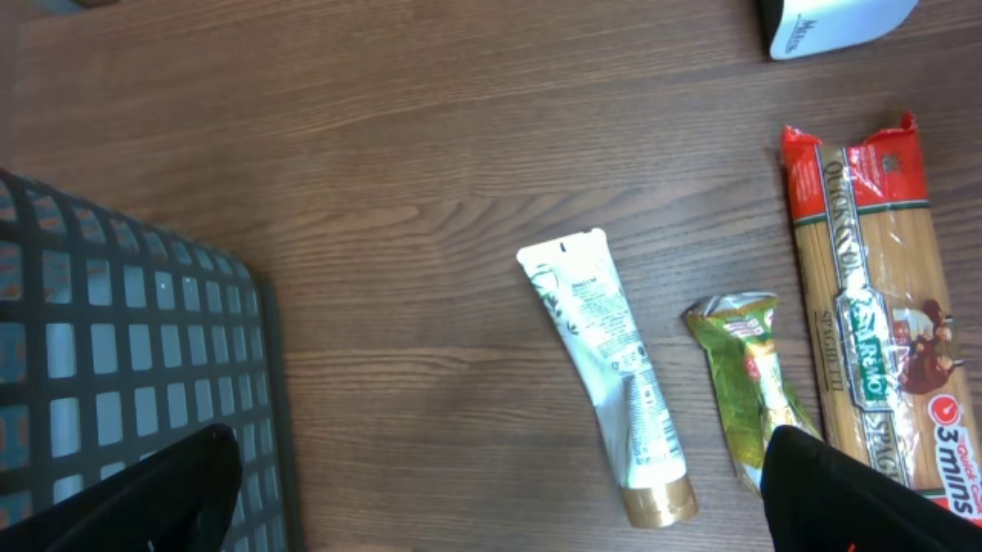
[request] how far do the fingers have to go forward to get to the green packet
A) 0.21 metres B) 0.30 metres
[reply] A
[request] What's the sideways correction so the jaws line up with the tube at pixel (568, 262)?
A) left: 0.06 metres B) right: 0.06 metres
[reply] B
[request] For alignment with the green packet, would you move the gripper left or right?
A) right B) left
[reply] A
